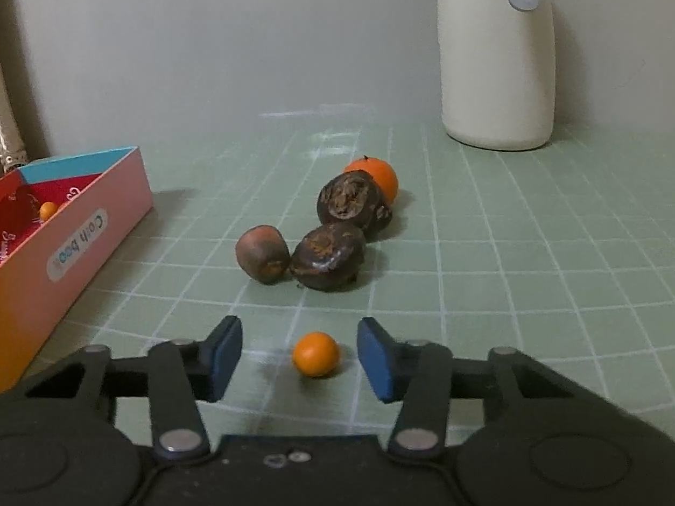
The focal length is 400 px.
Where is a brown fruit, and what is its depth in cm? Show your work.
Pixel: (260, 250)
Edge pixels: (249, 230), (276, 281)
Size in the image = √((276 - 249)² + (281 - 230)²) = 58 px
True size ≈ 3.2 cm
Distance from the camera = focal length × true size / size in the image = 400 × 3.2 / 58 = 22.1 cm
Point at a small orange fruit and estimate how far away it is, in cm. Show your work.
Pixel: (314, 354)
Edge pixels: (300, 371), (333, 338)
Size in the image = √((333 - 300)² + (371 - 338)²) = 47 px
True size ≈ 1.9 cm
Distance from the camera = focal length × true size / size in the image = 400 × 1.9 / 47 = 16.2 cm
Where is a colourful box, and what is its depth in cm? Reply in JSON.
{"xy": [15, 272], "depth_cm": 17.5}
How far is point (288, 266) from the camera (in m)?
0.22
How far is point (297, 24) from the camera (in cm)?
46.2
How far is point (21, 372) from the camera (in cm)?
17.0
